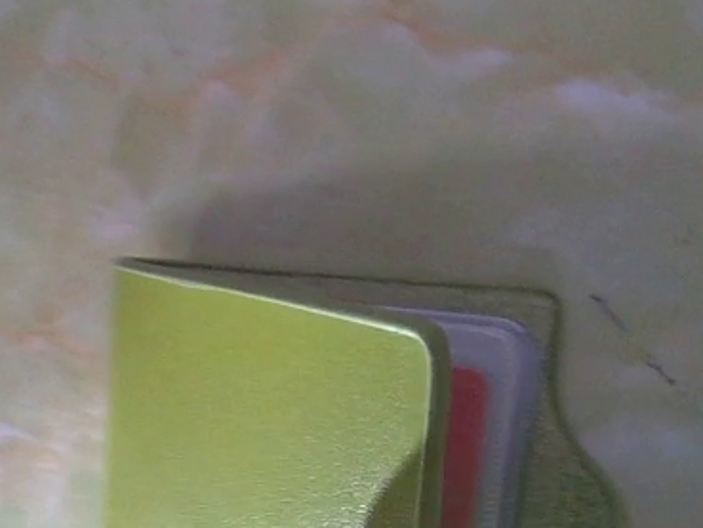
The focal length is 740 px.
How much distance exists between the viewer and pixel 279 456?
122 mm

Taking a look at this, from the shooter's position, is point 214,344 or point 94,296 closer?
point 214,344

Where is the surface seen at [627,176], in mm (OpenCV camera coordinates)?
(42, -13, 120)

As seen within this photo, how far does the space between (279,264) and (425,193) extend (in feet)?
0.096

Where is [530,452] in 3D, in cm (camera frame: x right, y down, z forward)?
(2.9, 3.1, 12.2)

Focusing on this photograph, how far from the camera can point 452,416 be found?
0.124 meters

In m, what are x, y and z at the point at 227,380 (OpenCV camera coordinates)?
(-0.022, 0.020, 0.128)

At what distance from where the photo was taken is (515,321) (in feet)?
0.407

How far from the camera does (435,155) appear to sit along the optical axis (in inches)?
5.08

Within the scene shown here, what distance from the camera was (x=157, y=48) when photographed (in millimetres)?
146

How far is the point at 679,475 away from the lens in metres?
0.117

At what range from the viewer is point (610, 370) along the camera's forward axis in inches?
4.73

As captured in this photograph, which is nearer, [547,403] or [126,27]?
[547,403]

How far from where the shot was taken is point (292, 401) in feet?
0.398

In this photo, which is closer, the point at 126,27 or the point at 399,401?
the point at 399,401

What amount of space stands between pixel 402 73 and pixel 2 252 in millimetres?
95

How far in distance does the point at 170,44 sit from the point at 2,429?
0.092 metres

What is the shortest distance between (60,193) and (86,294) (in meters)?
0.022

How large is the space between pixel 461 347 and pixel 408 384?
16 millimetres

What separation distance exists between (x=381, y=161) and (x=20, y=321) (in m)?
0.087

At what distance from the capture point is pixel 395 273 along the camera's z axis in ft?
0.429
